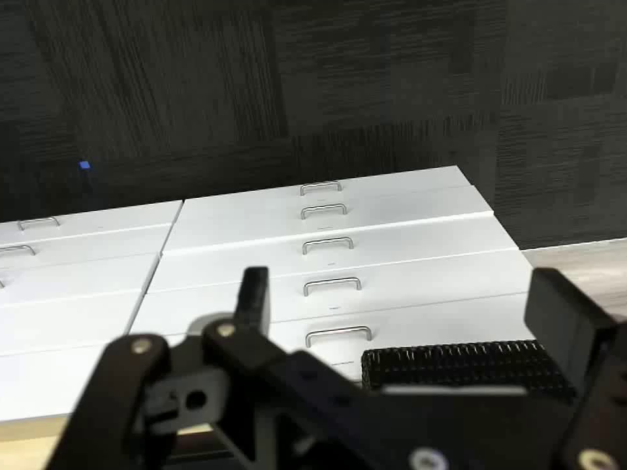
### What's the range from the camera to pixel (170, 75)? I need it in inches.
about 49.6 inches

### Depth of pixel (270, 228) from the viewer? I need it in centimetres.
about 117.3 centimetres

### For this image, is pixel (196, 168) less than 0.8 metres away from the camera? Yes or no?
no

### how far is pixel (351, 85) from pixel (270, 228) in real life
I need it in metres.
about 0.457 metres

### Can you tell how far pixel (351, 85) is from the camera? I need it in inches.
about 51.1 inches

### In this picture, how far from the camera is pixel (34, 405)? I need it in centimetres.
about 73.9 centimetres

